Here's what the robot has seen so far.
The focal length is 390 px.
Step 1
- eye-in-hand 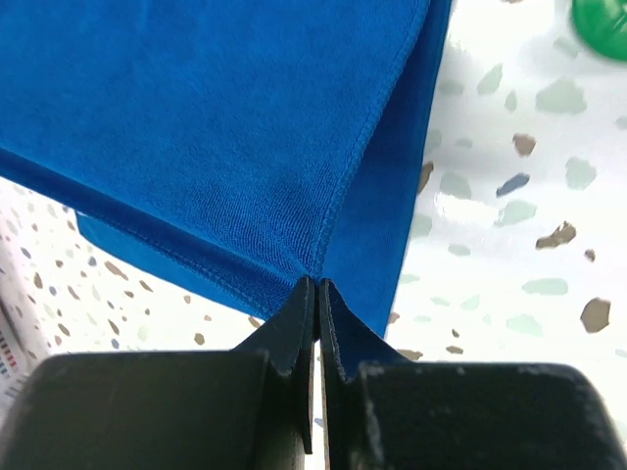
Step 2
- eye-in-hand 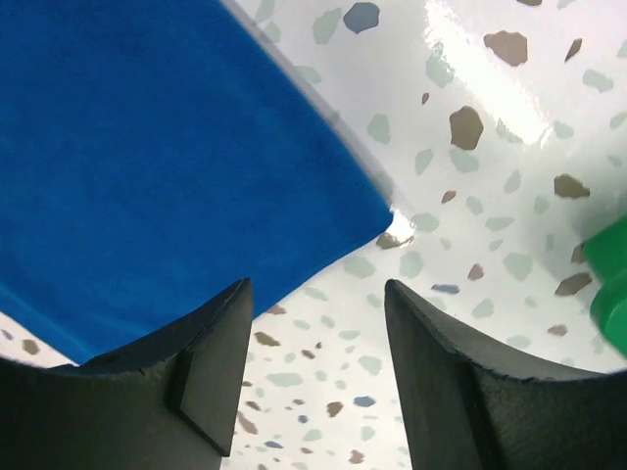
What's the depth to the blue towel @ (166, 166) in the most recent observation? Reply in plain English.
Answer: The blue towel @ (166, 166) in the most recent observation sits about 21.5 cm away.
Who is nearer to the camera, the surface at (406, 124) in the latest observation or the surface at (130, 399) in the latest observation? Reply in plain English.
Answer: The closer one is the surface at (130, 399) in the latest observation.
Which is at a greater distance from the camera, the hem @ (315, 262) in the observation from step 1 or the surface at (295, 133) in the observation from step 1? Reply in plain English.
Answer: That would be the surface at (295, 133) in the observation from step 1.
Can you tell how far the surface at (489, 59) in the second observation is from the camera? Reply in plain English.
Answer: 17.1 cm from the camera.
